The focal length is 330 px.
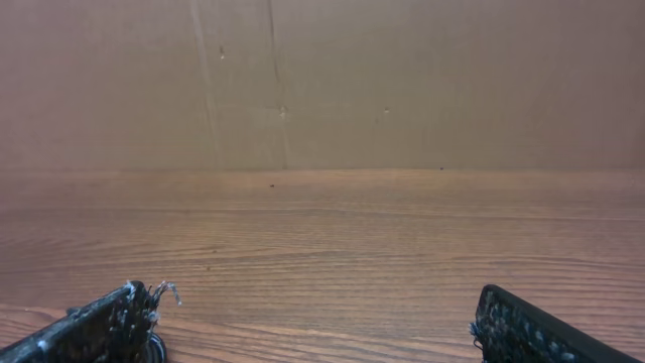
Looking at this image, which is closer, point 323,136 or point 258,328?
point 258,328

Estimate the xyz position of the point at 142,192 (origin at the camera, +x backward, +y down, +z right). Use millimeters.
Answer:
(-613, 23, -333)

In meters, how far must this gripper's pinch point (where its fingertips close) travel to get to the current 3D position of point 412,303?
0.27

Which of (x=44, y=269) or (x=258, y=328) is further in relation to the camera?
(x=44, y=269)

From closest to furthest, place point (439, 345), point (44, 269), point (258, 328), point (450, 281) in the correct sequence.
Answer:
point (439, 345)
point (258, 328)
point (450, 281)
point (44, 269)

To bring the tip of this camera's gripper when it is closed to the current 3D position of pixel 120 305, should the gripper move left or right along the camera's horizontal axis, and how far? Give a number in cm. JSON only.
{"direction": "left", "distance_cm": 4.8}

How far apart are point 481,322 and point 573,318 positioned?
291 millimetres

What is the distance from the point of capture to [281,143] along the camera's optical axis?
25.30 inches

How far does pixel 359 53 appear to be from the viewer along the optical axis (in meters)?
0.56

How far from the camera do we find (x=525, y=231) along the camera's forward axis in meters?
0.42

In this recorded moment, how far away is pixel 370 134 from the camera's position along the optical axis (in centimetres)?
60.8

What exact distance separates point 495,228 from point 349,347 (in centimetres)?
26.6

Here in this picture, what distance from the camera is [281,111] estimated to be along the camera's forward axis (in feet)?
2.02

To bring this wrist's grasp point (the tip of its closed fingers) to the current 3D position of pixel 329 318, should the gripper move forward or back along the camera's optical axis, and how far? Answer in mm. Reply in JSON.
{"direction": "forward", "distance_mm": 225}

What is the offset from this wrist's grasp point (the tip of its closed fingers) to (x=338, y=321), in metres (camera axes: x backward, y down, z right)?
(-0.220, 0.101, 0.018)

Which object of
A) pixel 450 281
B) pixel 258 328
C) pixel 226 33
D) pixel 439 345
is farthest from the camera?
pixel 226 33

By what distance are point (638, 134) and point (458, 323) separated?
51.2 cm

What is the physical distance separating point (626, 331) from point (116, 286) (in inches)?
20.25

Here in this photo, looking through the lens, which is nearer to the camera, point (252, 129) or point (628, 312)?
point (628, 312)

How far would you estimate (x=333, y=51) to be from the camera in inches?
22.09

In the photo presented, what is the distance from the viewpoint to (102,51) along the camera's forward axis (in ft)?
2.04

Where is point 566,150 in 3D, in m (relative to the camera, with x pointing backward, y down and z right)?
(-0.567, -0.051, 0.433)

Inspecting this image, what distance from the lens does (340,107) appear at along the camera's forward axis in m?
0.60

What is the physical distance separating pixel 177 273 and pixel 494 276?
36.4cm

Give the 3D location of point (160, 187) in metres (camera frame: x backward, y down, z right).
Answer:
(-0.627, 0.014, -0.305)

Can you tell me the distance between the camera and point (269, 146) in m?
0.65

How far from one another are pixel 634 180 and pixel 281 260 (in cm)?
57.5
